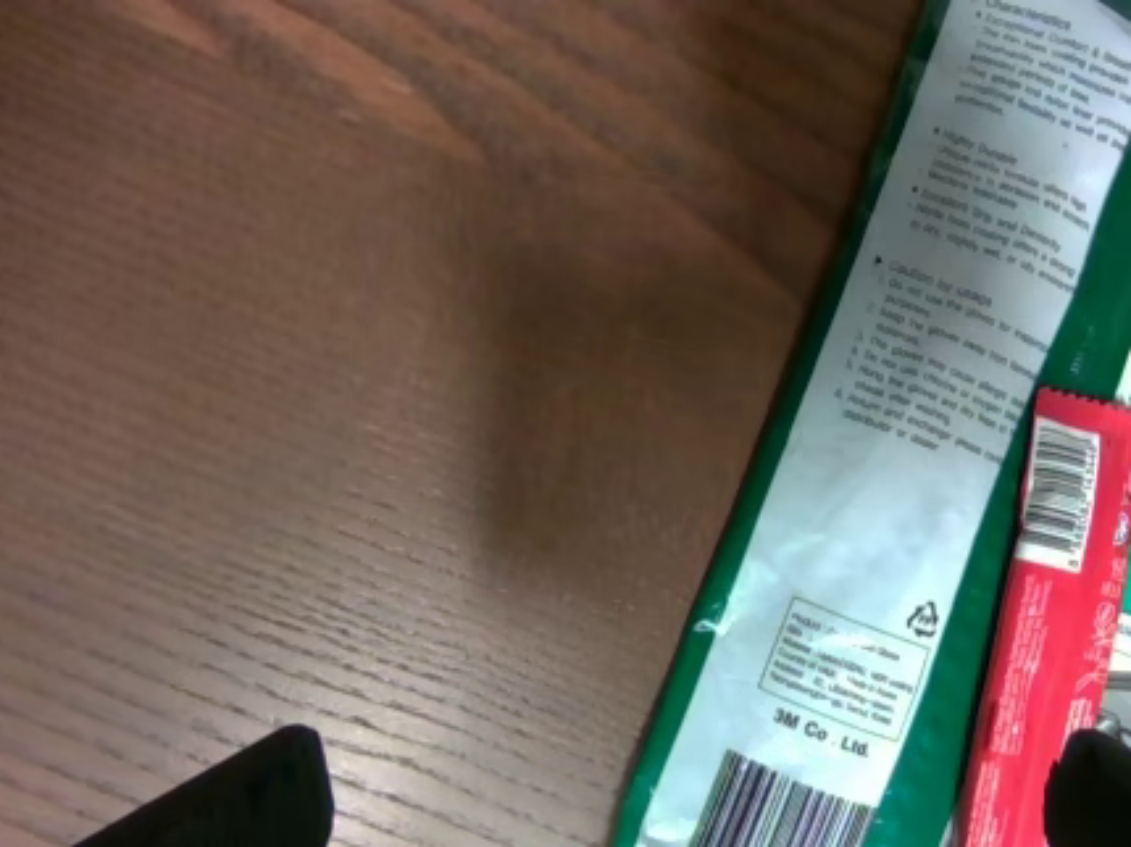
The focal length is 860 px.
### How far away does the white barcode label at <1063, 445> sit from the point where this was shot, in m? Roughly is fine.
0.19

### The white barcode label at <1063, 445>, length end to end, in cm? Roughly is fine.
3

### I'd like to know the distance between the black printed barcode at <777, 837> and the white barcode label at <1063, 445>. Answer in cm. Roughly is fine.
11

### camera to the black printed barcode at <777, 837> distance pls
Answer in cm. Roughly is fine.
19

